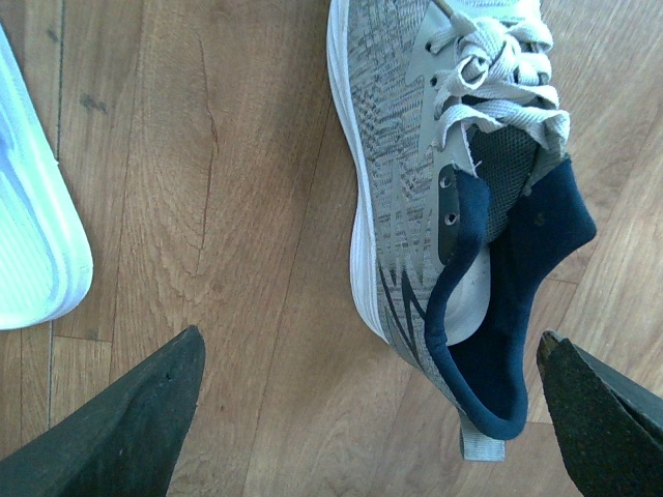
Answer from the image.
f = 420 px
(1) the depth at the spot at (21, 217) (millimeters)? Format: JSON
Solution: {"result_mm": 212}
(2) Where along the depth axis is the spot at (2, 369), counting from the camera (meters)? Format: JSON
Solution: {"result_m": 0.262}
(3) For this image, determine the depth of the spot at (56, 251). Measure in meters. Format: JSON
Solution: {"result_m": 0.213}
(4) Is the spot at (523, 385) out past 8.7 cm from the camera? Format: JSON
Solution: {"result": true}
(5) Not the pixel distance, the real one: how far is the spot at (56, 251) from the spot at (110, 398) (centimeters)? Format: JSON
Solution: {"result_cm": 17.7}
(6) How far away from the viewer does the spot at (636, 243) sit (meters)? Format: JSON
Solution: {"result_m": 0.295}
